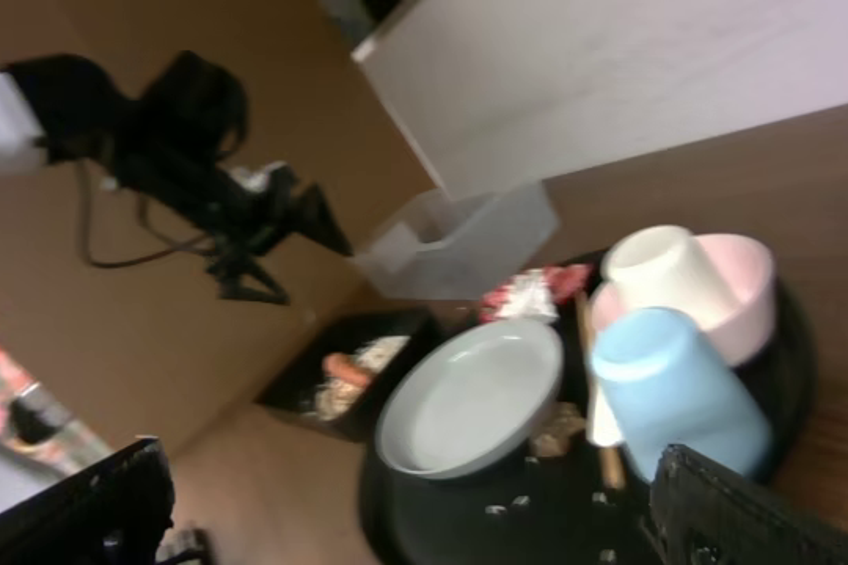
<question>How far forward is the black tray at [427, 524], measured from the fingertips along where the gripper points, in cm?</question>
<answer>It's 20 cm.</answer>
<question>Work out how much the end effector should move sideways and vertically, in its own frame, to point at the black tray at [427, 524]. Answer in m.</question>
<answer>You'd move 0.01 m right and 0.25 m down.</answer>
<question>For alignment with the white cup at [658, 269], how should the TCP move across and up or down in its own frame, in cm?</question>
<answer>Move 16 cm right and 6 cm down.</answer>
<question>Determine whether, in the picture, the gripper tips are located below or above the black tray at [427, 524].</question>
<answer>The gripper tips appear above the black tray at [427, 524] in the picture.</answer>
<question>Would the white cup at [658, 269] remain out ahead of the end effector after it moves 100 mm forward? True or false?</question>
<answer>true</answer>
